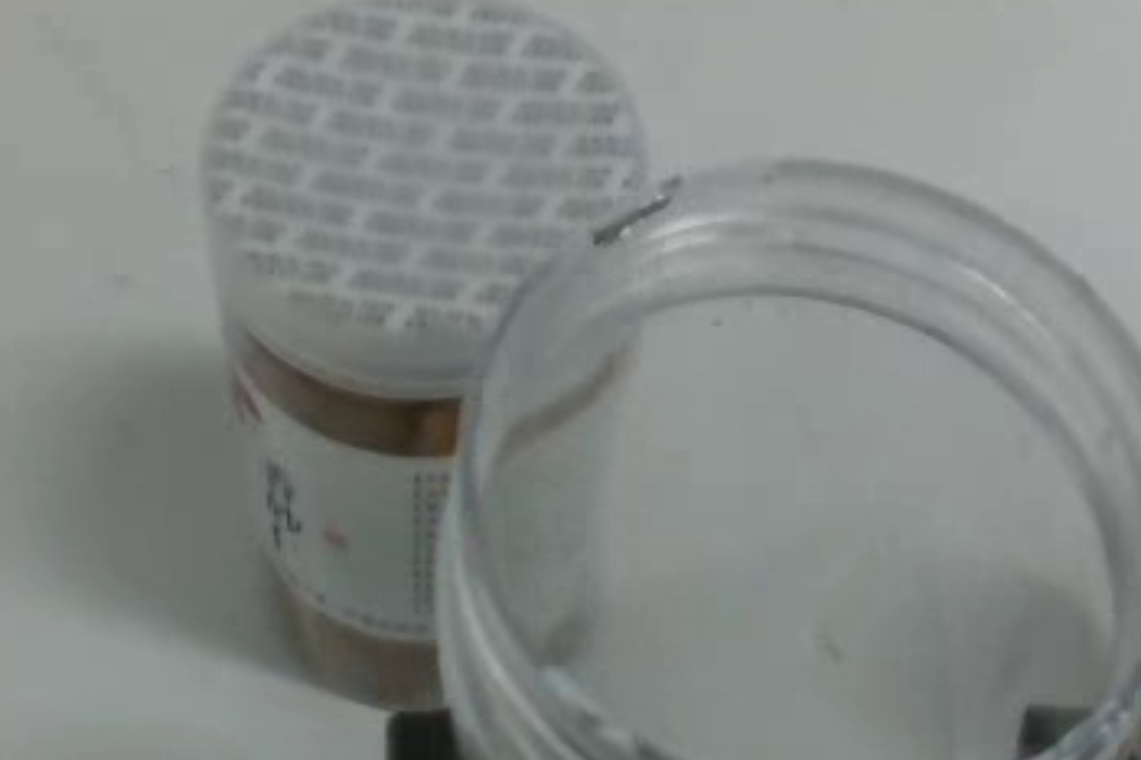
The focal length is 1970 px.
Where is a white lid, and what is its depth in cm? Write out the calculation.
Position in the image: (412, 145)
Opposite edges: (257, 334), (539, 18)
Size in pixels = sqrt((539 - 257)**2 + (334 - 18)**2) = 424 px
Physical size ~ 6.5 cm
Distance = focal length * physical size / size in pixels = 1970 * 6.5 / 424 = 30.2 cm
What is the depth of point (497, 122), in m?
0.285
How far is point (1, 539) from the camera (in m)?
0.387
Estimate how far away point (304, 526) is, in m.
0.321
